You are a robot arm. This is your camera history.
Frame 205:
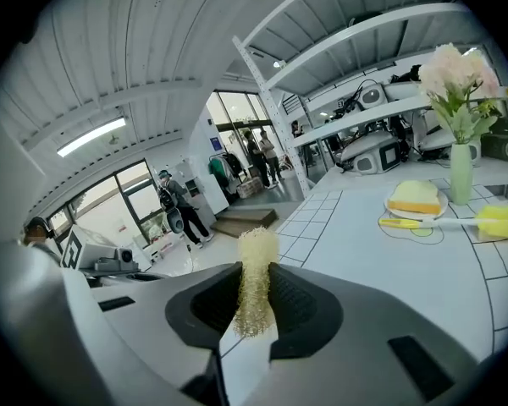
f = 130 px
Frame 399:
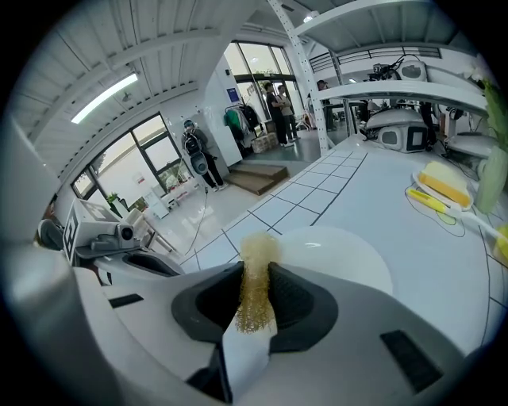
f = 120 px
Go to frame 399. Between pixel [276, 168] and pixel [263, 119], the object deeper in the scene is pixel [263, 119].
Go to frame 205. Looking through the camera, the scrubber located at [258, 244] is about 0.1 metres away.
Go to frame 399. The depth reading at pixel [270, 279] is 0.1 metres.
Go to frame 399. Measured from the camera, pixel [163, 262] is 0.1 metres away.
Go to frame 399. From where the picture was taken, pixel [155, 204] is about 2.6 metres away.
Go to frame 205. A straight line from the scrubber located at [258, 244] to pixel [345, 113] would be 1.0 metres long.
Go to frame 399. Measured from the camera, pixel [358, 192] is 0.2 metres away.
